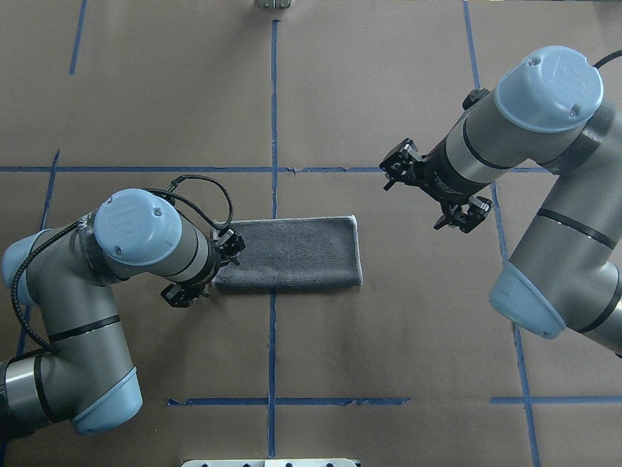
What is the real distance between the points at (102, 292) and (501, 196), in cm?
69.6
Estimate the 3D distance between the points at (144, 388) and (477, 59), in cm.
87.3
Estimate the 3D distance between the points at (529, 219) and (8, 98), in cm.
99.2
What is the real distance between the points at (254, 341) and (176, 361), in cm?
12.7
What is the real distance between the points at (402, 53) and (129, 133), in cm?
56.1
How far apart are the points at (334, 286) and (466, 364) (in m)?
0.243
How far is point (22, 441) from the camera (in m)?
0.733
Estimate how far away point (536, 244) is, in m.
0.467
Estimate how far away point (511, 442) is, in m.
0.737
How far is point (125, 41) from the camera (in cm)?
99.3
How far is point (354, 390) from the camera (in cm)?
76.2
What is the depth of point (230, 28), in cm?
101.6
